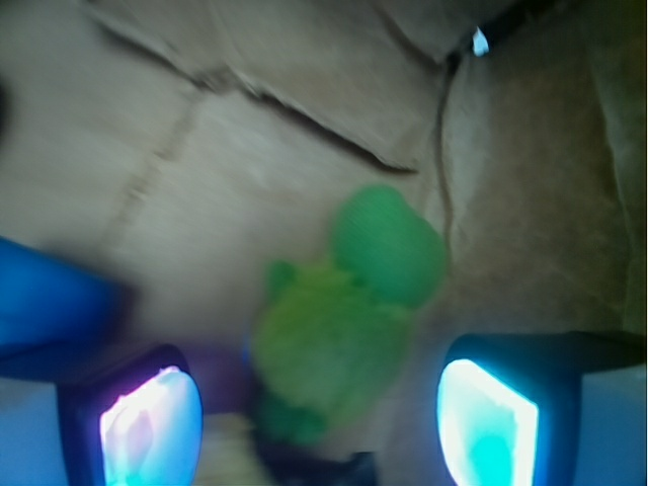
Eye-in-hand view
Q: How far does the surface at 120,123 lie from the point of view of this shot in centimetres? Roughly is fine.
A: 10 centimetres
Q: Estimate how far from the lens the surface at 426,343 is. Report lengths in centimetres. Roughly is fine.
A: 12 centimetres
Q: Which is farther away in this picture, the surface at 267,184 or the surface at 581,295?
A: The surface at 267,184
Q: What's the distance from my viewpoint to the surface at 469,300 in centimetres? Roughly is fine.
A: 11 centimetres
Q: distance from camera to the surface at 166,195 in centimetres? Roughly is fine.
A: 10 centimetres
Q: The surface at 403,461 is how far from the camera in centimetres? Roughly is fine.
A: 11 centimetres
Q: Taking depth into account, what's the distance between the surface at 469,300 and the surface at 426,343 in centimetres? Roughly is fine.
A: 2 centimetres
